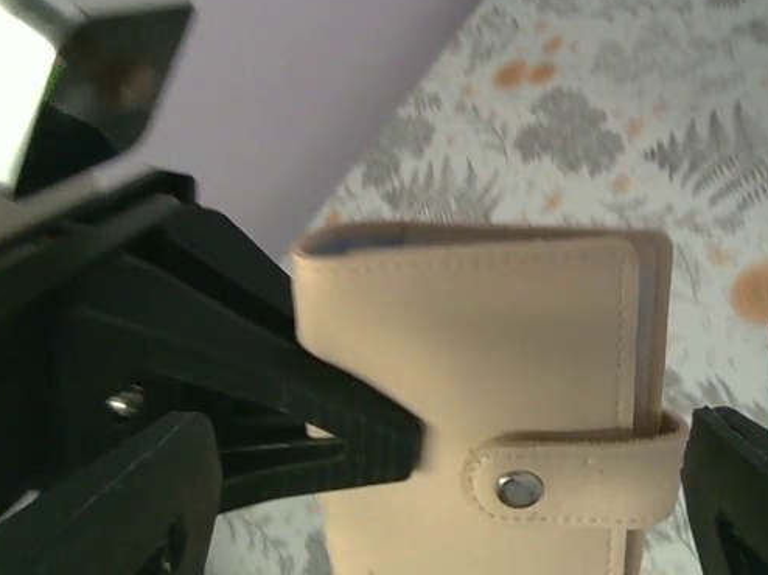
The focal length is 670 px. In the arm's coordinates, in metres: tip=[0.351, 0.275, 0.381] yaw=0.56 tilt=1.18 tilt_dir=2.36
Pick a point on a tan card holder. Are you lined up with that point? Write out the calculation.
Tan card holder: pixel (493, 322)
Going straight down, the gripper lands at: (625, 545)
Offset right in the picture ~ -0.007 m
Offset up in the picture ~ 0.035 m
Picture right, in the arm's axes = (cos(yaw), sin(yaw)) = (cos(0.56), sin(0.56)) = (0.847, 0.531)
Picture up, in the arm's axes = (-sin(yaw), cos(yaw)) = (-0.531, 0.847)
Move = offset right * picture right + offset up * picture up = -0.007 * (0.847, 0.531) + 0.035 * (-0.531, 0.847) = (-0.025, 0.026) m
New position = tip + move = (0.351, 0.275) + (-0.025, 0.026) = (0.326, 0.301) m
Length of the move = sqrt((-0.025)**2 + 0.026**2) = 0.036 m
Lined up (within 0.02 m)? 0.036 >= 0.02, so no
